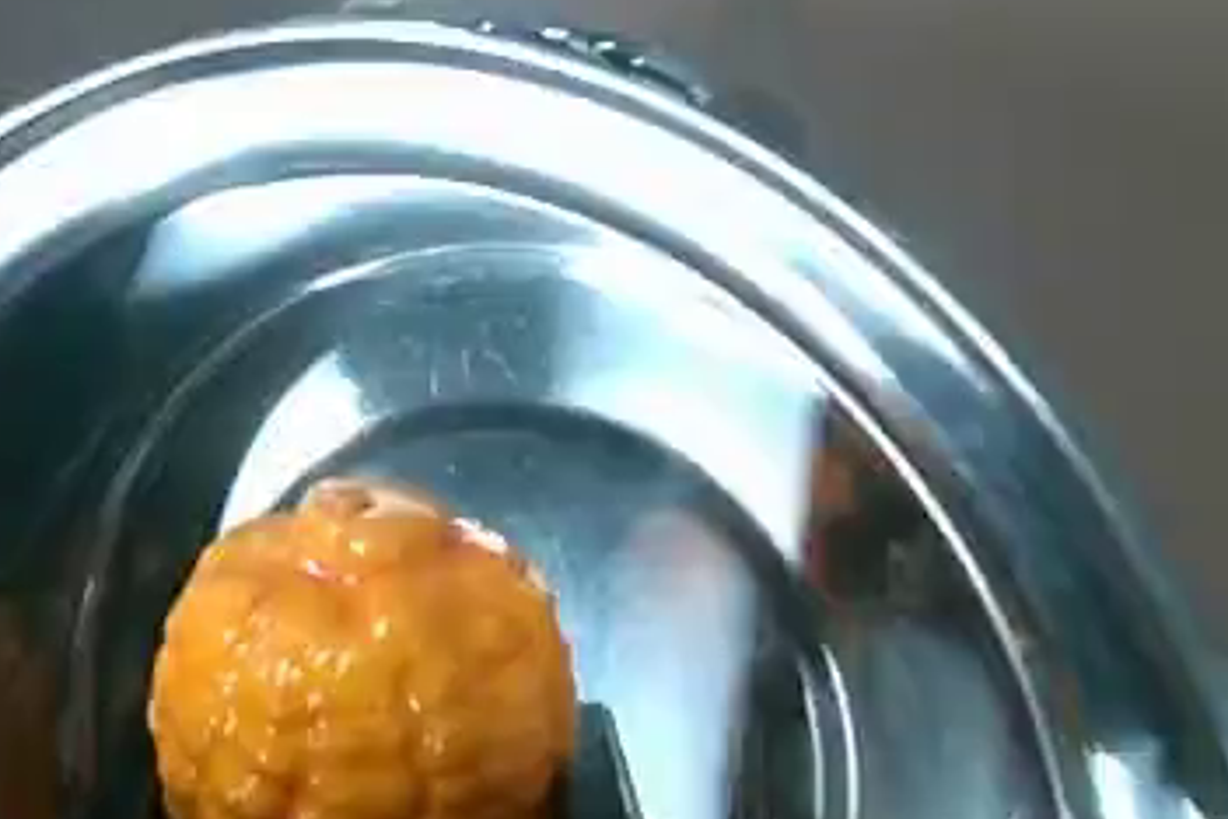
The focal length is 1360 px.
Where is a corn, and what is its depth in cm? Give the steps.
Location: (365, 666)
Endpoints: (166, 801), (551, 801)
Size in pixels = 551 - 166 = 385 px
Physical size: about 3.7 cm
Depth = focal length * physical size / size in pixels = 1360 * 3.7 / 385 = 13.1 cm
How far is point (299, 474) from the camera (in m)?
0.23
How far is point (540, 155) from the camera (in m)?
0.16
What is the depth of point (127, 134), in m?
0.18
